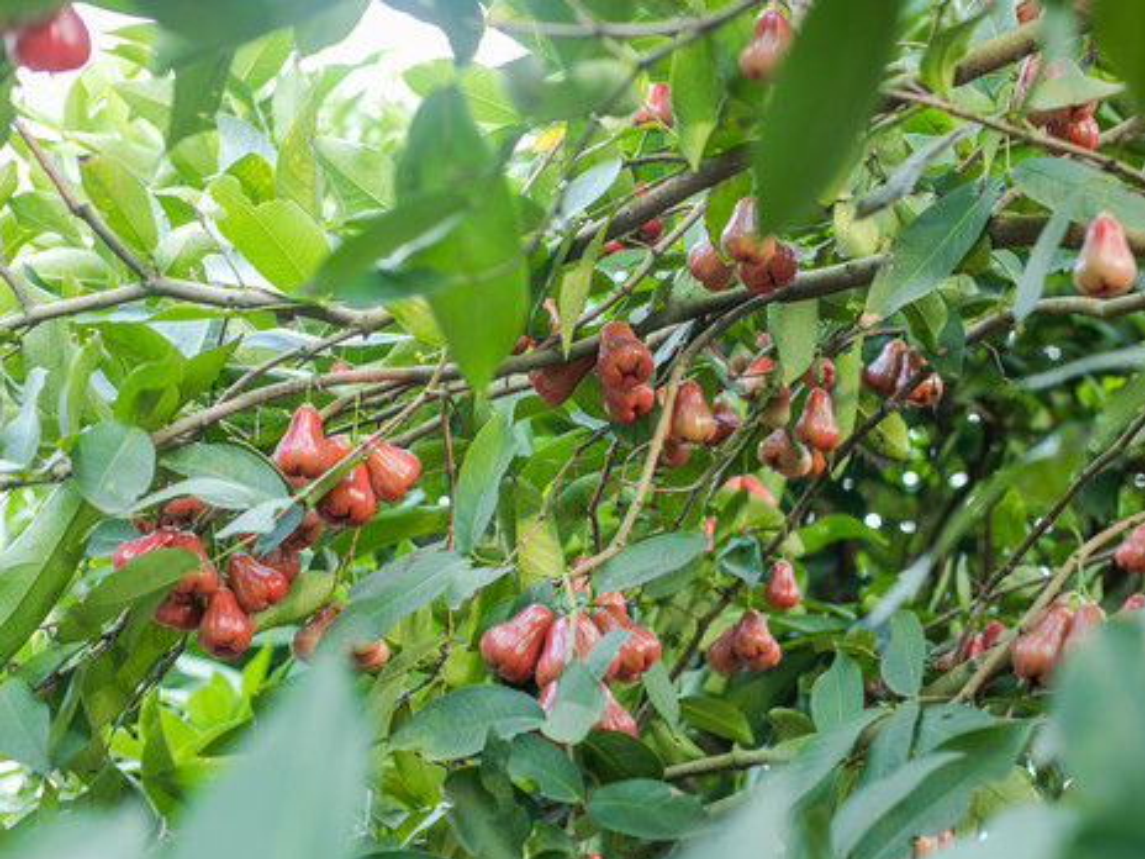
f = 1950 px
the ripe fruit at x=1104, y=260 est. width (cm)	4.2
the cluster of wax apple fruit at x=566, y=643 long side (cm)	13.7
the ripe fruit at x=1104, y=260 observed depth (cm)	136.4
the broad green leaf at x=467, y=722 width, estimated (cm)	4.7
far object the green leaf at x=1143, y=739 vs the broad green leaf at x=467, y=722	broad green leaf
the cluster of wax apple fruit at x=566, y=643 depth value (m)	1.494
